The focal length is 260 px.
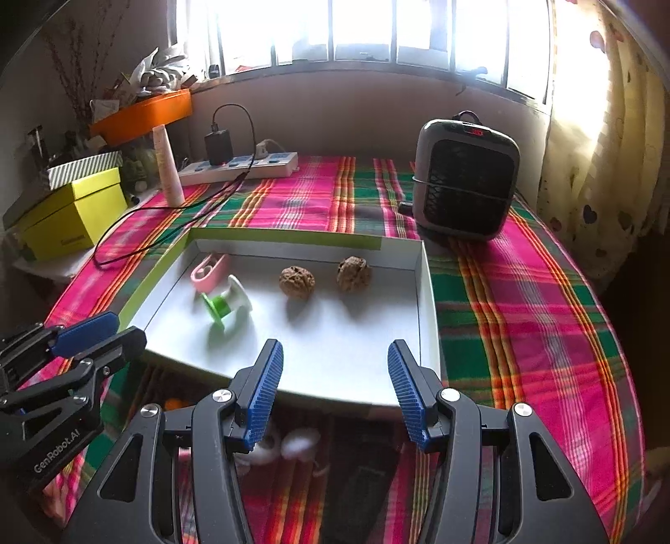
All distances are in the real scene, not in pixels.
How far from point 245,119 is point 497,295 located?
24.94 inches

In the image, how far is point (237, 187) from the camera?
39.0 cm

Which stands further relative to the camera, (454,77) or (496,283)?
(454,77)

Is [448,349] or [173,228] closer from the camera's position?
[448,349]

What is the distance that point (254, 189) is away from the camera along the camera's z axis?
1.276ft

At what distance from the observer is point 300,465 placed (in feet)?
0.407

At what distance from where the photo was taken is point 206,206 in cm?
35.8

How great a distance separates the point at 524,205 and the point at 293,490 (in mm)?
534

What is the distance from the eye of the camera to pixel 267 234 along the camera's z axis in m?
0.238

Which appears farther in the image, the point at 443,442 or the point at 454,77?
the point at 454,77

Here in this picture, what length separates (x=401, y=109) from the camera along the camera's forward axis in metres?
0.466

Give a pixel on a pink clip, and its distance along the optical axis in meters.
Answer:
[210,268], 0.229 meters

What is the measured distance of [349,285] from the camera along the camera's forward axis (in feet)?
0.675

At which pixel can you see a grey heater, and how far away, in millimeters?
(463,179), 228 millimeters

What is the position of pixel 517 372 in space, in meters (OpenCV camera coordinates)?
(0.146, 0.073, 0.156)

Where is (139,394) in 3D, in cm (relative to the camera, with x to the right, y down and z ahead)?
(-15.4, 9.1, 14.8)

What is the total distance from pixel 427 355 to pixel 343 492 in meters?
0.102

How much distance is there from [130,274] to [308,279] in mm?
239

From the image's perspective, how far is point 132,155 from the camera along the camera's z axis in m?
0.416
